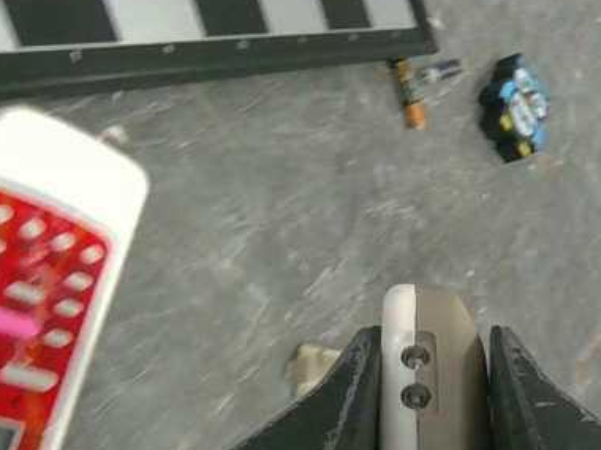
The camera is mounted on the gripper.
> For this image, determine the depth of the beige remote control @ (437, 392). No need to be exact. Reply in plain English.
That's 119 millimeters.
> Looking at this photo, would you say the spot at pixel (362, 120) is nearer to the camera than the spot at pixel (378, 357)?
no
> In terms of distance from the camera, by what margin does the spot at pixel (155, 138) exceed the spot at pixel (38, 267)? No need to be exact. Reply in plain English.
It's 55 millimeters farther away.
> In this picture, how far from the camera is the spot at pixel (51, 313)? No need to be exact. Reply in plain English.
Somewhere near 228 millimeters.
> Estimate depth: the spot at pixel (517, 166). No need to be exact. Reply in plain English.
About 466 millimeters.
